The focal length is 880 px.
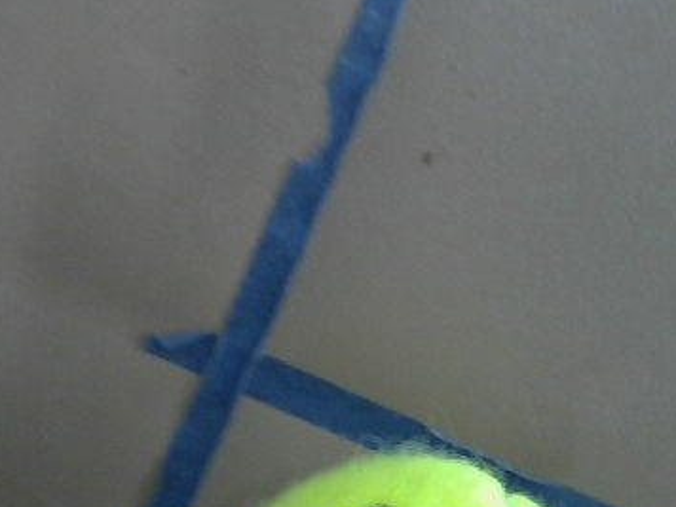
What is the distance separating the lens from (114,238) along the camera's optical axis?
18.8 centimetres

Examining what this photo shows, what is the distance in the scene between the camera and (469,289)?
0.631 feet

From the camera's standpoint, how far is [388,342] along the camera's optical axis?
19.3 cm

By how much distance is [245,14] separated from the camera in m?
0.184

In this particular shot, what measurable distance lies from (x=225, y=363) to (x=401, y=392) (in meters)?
0.039

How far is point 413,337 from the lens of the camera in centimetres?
19.3

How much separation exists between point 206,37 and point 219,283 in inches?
2.09

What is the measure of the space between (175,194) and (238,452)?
5.8cm

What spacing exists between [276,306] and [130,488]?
5.1 centimetres

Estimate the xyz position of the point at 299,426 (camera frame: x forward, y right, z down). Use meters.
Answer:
(0.194, -0.009, 0.037)

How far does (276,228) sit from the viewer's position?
0.189 metres

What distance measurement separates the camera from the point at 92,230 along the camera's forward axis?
18.8 centimetres

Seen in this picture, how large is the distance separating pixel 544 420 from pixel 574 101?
70mm

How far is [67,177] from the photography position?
0.613 ft

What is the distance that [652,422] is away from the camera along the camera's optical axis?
7.74 inches

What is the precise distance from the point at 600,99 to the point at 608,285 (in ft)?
0.133

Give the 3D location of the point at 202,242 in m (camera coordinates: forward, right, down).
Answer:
(0.189, -0.029, -0.003)

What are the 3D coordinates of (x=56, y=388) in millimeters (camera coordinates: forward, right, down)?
(191, -61, 29)
